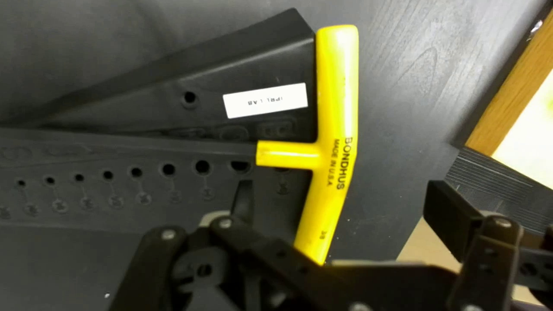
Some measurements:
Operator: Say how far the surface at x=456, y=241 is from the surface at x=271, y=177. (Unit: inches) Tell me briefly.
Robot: The surface at x=456, y=241 and the surface at x=271, y=177 are 4 in apart.
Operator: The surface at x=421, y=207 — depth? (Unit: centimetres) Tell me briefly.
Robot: The camera sees the surface at x=421, y=207 at a depth of 27 cm.
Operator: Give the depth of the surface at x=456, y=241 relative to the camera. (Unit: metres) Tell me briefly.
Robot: The camera is separated from the surface at x=456, y=241 by 0.13 m.
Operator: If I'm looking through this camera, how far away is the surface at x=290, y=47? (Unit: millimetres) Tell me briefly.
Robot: Measured from the camera, the surface at x=290, y=47 is 147 mm away.
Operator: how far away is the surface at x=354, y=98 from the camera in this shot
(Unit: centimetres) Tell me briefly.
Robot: The camera is separated from the surface at x=354, y=98 by 15 cm.
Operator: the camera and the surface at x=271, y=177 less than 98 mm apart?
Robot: no
